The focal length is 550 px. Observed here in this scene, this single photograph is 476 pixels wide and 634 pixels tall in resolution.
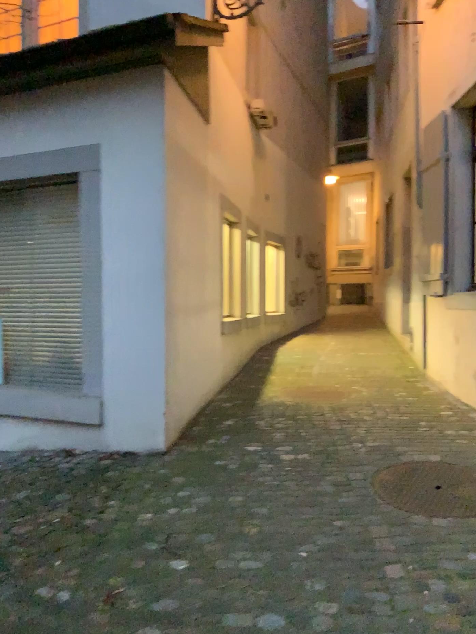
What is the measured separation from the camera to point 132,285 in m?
3.92

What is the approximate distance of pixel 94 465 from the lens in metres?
3.75

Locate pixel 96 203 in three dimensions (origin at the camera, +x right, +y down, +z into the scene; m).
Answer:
(-1.06, -0.85, 4.07)

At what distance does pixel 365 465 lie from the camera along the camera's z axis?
137 inches

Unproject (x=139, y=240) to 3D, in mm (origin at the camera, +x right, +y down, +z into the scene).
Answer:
(-697, -549, 3877)

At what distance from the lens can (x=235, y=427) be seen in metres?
4.38

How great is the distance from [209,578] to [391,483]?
1335 mm

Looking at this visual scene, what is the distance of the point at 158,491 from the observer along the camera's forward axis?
10.6 feet

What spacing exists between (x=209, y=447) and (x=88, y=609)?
5.91ft

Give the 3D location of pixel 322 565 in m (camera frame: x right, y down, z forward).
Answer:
(0.37, 1.10, 2.42)

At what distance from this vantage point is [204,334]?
4.75m

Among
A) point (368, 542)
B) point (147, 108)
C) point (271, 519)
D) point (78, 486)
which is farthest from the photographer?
point (147, 108)

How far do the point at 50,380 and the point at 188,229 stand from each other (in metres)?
1.75

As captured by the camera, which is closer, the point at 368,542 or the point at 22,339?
the point at 368,542

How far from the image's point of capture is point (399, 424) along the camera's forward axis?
13.9ft

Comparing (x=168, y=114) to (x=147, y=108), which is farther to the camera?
(x=168, y=114)

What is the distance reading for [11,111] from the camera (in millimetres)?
4231

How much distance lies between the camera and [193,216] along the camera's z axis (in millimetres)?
4552

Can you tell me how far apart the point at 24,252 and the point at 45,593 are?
297 centimetres

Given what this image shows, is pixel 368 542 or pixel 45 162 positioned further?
pixel 45 162

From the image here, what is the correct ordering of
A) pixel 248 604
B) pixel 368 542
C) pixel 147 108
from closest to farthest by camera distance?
pixel 248 604 < pixel 368 542 < pixel 147 108

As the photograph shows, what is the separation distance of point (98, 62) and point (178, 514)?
10.0 feet

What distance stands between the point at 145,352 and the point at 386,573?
7.10 ft
